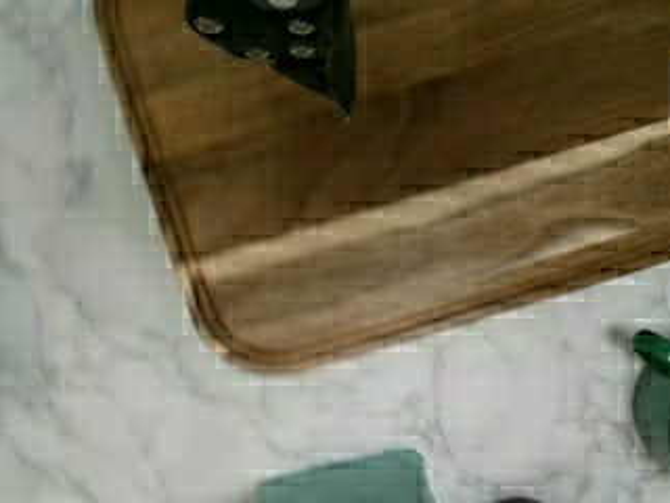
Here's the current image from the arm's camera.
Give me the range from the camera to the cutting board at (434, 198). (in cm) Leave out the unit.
41.4
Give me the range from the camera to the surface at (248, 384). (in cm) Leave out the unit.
42.9
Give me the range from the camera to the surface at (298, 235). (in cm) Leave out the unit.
41.6
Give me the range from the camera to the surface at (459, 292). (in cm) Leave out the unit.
41.2
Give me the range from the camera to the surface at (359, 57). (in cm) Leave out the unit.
42.1
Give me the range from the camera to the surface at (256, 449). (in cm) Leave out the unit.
42.8
